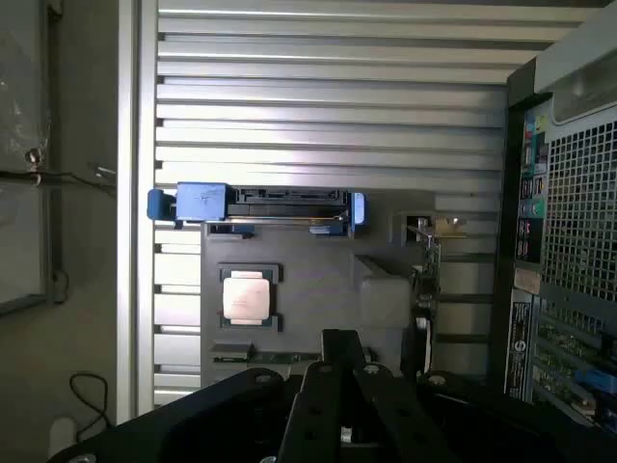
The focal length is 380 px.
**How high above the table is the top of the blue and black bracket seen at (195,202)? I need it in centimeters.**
17.0

